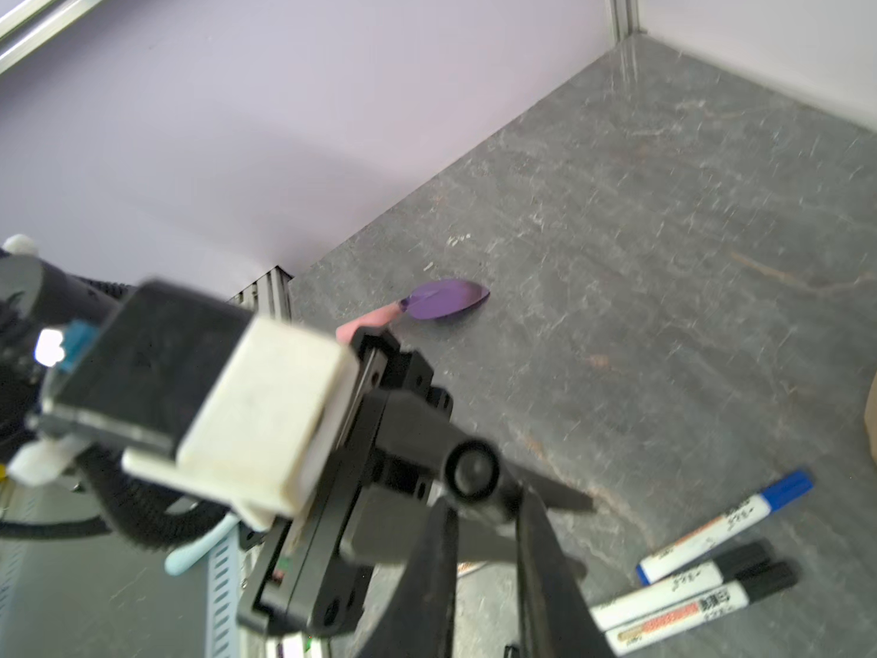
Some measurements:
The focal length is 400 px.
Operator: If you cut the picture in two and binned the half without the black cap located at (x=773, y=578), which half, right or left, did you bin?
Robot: left
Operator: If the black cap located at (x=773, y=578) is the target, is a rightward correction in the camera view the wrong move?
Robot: no
